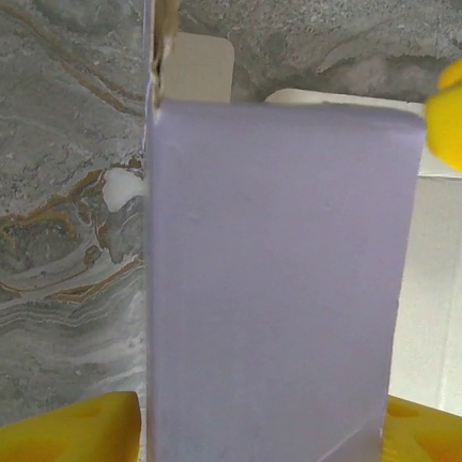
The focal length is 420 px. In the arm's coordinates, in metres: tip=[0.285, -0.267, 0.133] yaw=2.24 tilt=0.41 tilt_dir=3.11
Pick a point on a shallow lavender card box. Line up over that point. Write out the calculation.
Shallow lavender card box: at (279, 214)
Spot straight below the gripper: (242, 415)
Error right in the picture: about -0.002 m
Error up in the picture: about 0.045 m
Picture right, in the arm's axes = (cos(yaw), sin(yaw)) = (cos(2.24), sin(2.24)) = (-0.620, 0.784)
Picture up, in the arm's axes = (-sin(yaw), cos(yaw)) = (-0.784, -0.620)
Move = error right * picture right + error up * picture up = -0.002 * (-0.620, 0.784) + 0.045 * (-0.784, -0.620) = (-0.034, -0.029) m
Goal = tip + move = (0.285, -0.267) + (-0.034, -0.029) = (0.251, -0.296) m
Length of the move = sqrt((-0.034)^2 + (-0.029)^2) = 0.045 m
Lined up to begin with (within 0.02 m)? 0.045 >= 0.02, so no
